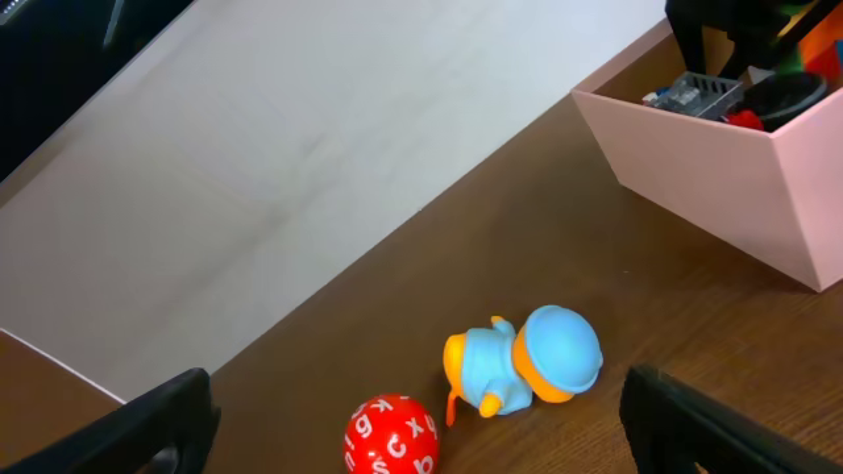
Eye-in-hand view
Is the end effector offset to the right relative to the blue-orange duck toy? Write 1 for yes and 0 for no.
0
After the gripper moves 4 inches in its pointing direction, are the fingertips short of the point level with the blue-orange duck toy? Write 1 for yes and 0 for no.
1
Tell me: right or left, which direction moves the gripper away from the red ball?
right
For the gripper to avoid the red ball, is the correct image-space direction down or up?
up
